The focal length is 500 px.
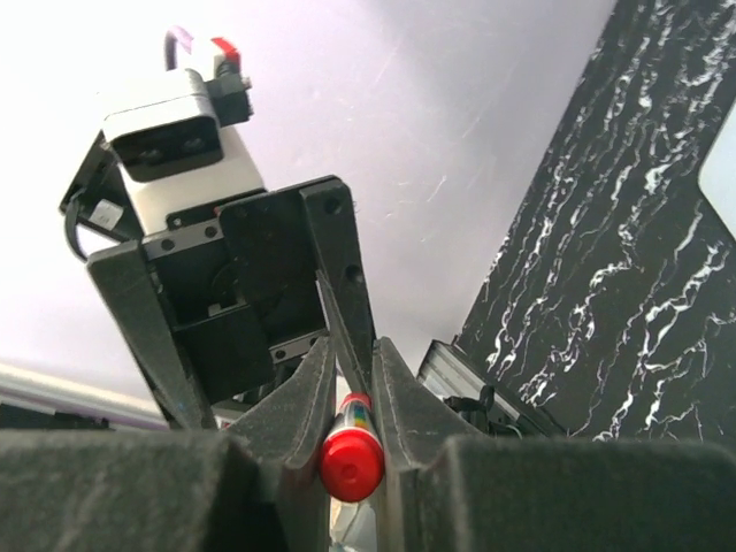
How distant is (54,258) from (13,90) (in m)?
0.240

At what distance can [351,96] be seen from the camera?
2.705 feet

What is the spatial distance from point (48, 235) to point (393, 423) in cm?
81.6

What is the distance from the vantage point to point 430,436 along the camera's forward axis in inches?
2.99

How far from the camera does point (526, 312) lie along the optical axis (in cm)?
79.3

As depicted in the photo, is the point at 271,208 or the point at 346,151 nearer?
the point at 271,208

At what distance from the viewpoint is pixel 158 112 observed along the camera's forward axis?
18.9cm

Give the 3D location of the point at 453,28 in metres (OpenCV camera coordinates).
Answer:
(0.144, -0.418, 0.842)

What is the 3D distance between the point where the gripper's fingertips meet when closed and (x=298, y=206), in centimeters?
9.9

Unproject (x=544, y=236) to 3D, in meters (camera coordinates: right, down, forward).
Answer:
(0.289, -0.065, 0.821)

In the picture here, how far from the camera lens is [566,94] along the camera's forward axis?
920 millimetres

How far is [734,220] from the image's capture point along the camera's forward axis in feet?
1.690

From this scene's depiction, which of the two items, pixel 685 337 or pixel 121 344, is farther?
pixel 121 344

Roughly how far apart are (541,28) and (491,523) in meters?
1.012

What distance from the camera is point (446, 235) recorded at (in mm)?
939

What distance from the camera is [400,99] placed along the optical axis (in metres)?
0.849

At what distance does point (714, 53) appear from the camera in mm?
650

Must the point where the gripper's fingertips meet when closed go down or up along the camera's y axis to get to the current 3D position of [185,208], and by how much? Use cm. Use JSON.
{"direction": "up", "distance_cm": 5.0}

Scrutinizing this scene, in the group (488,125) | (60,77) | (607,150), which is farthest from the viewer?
(488,125)

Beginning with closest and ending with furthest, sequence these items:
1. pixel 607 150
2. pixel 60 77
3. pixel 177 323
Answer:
1. pixel 177 323
2. pixel 60 77
3. pixel 607 150

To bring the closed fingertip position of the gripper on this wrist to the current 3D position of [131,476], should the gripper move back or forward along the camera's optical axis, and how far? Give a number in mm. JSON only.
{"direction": "back", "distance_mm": 118}

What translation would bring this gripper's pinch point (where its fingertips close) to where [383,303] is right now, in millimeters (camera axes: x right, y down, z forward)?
(39, 32, 793)

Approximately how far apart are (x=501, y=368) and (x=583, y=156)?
0.364 metres

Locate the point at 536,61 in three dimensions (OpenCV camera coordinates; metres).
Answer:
(0.302, -0.385, 0.898)

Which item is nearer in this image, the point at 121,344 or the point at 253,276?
the point at 253,276

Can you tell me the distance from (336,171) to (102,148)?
2.003ft

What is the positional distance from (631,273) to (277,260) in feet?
1.832
